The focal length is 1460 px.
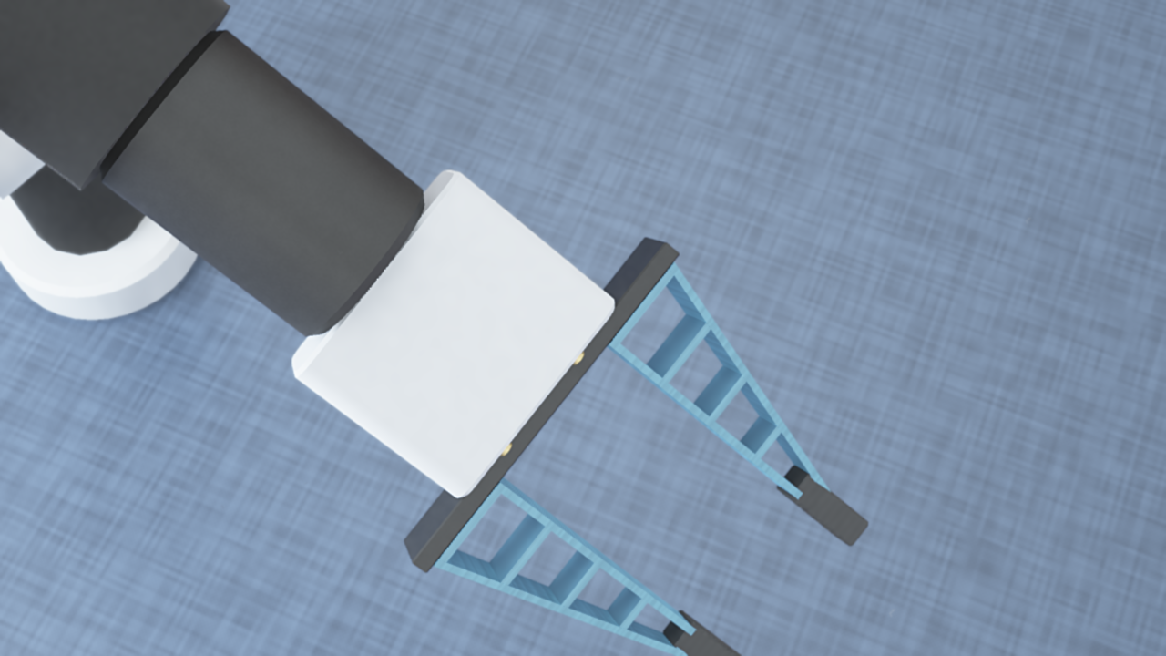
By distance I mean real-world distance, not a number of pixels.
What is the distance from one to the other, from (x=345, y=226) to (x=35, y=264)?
45.9cm

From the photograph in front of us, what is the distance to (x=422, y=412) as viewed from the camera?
416 mm

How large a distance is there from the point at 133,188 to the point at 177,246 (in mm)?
422

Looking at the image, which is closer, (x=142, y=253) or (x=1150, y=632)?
(x=1150, y=632)

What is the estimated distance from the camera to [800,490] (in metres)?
0.456

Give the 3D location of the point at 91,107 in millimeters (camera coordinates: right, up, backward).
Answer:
(-125, 56, -371)

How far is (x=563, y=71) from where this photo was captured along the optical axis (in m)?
0.885

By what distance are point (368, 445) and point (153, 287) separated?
0.150 m

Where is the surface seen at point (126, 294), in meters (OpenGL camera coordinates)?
(-0.248, 0.018, -0.794)

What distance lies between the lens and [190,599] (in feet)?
2.441

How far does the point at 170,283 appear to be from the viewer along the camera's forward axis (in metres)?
0.813

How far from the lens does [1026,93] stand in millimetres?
877

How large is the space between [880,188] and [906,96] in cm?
6.8

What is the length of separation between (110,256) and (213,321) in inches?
2.56

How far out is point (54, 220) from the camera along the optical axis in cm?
75.7

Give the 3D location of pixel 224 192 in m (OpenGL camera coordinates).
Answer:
(-0.095, 0.036, -0.385)

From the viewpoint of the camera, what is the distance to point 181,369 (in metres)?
0.800

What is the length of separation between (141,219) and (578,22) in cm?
29.0

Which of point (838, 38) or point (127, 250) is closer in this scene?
point (127, 250)

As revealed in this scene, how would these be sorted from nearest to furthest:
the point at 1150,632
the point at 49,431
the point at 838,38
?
the point at 1150,632
the point at 49,431
the point at 838,38

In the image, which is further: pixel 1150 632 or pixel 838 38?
pixel 838 38

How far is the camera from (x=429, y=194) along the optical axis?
1.398ft

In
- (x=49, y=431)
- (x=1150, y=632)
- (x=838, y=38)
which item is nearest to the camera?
(x=1150, y=632)
